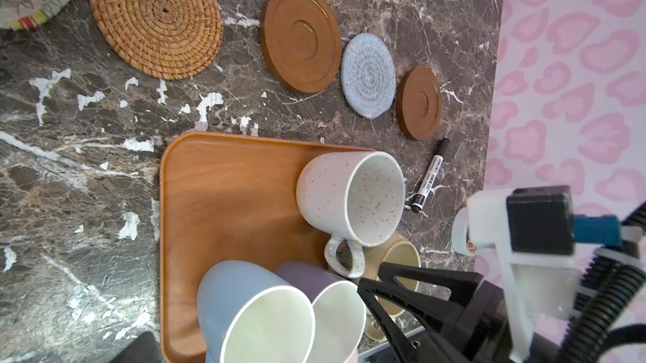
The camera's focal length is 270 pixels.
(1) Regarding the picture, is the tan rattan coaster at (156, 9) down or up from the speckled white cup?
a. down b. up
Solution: b.
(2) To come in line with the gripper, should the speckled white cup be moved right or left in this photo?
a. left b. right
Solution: a.
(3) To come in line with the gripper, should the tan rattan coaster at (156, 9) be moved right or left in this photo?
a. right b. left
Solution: a.
